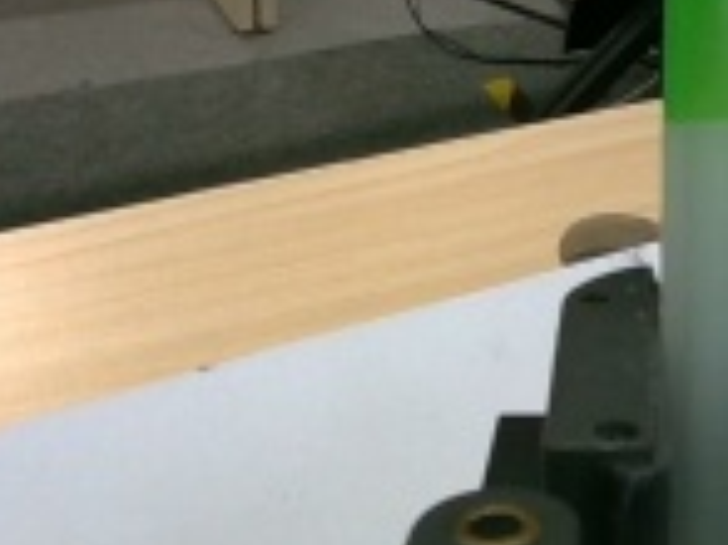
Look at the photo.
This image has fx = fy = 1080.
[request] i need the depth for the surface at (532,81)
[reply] The camera is 67.6 inches from the surface at (532,81).
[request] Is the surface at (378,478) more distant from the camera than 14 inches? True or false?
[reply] false
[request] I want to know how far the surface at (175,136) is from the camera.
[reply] Approximately 61.5 inches.
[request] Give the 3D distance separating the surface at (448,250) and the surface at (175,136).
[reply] Roughly 48.5 inches.
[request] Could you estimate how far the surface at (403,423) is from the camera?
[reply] Around 11.3 inches.
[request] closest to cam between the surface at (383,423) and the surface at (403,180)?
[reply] The surface at (383,423) is closer.
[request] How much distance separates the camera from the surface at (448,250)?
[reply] That's 14.8 inches.
